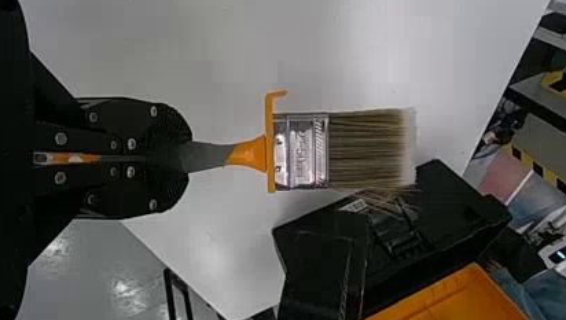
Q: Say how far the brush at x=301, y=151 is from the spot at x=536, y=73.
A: Roughly 238.8 cm in a straight line.
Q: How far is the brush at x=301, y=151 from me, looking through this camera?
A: 19.1 cm or so.
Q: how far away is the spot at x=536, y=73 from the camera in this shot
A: Looks like 187.6 cm.
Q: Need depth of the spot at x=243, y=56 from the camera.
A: 27.0 cm.
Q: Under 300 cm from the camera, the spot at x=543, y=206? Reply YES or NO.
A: NO
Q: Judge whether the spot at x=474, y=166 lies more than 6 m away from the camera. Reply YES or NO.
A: NO
